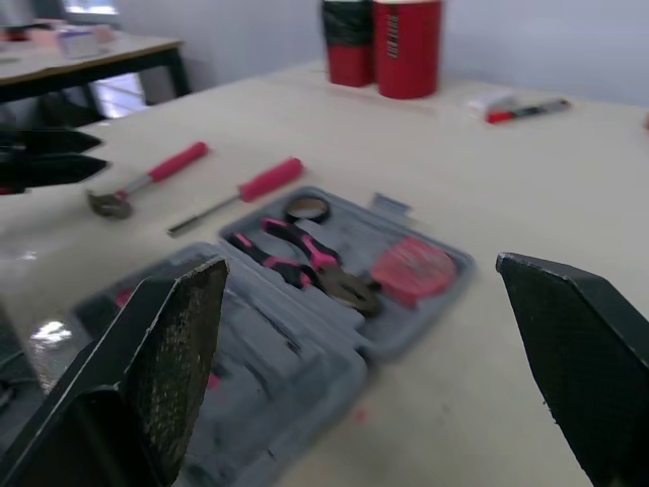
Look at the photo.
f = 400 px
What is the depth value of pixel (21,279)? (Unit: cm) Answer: 35.5 cm
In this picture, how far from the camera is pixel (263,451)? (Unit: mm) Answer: 198 mm
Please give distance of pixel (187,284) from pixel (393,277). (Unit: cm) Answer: 22.6 cm
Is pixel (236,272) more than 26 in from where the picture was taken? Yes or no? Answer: No
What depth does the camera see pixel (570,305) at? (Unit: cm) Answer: 7.2 cm
